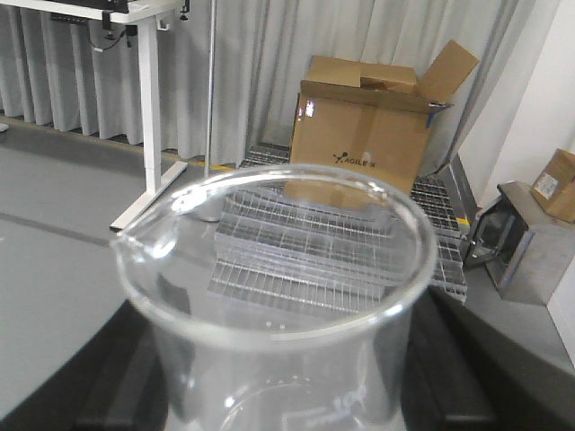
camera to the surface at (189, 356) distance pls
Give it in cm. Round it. It's about 9 centimeters away.
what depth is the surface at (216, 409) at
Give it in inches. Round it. It's about 4 inches away.
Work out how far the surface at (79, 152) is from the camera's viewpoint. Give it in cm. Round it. 236 centimeters.
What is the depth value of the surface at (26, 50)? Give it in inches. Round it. Roughly 91 inches.
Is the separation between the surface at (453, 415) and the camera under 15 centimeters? Yes.
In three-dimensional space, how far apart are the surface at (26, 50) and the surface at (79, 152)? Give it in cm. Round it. Best guess: 58 centimeters.
